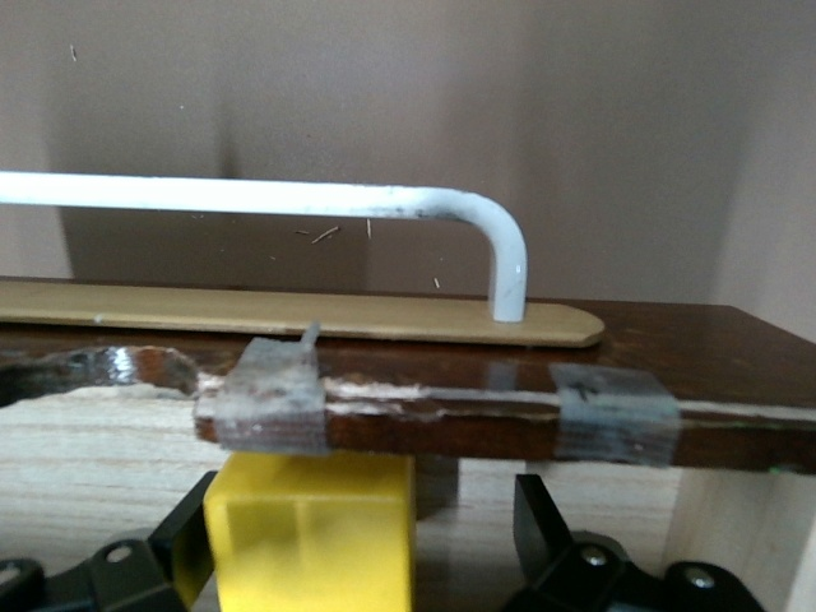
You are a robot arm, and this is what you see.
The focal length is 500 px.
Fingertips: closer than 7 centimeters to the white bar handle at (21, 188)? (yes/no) no
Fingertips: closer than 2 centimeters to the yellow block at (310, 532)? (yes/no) no
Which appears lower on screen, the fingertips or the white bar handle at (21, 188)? the fingertips
